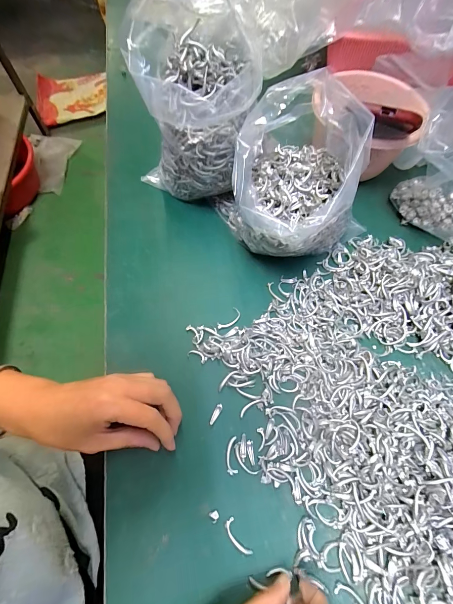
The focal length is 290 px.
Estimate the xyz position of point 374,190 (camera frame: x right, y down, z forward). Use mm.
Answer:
(213, -160, 418)

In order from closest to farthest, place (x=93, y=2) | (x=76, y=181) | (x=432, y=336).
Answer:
(x=432, y=336)
(x=76, y=181)
(x=93, y=2)

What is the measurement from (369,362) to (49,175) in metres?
1.488

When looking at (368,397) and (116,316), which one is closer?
(368,397)

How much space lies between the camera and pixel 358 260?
354 millimetres

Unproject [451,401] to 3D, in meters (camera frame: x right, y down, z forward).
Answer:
(0.227, 0.101, 0.294)

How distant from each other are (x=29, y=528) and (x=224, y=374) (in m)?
0.192

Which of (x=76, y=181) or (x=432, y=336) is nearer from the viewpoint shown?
(x=432, y=336)

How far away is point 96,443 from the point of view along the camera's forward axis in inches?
9.41

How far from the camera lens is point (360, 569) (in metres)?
0.231

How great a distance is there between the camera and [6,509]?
20.5 cm

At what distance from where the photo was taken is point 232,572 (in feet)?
0.753

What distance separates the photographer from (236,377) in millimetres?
294

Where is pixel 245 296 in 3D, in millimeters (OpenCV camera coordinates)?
(23, -7, 338)

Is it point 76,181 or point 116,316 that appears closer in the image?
point 116,316

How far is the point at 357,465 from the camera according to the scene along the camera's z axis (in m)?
0.260

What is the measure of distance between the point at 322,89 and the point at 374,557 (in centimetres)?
41.6

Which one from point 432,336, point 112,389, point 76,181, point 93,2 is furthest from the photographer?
point 93,2

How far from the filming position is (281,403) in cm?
28.7

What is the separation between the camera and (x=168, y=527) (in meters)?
0.240

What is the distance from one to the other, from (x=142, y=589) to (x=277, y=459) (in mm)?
139

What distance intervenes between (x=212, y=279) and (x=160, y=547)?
25.2 centimetres

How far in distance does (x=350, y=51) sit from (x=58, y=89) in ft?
5.433
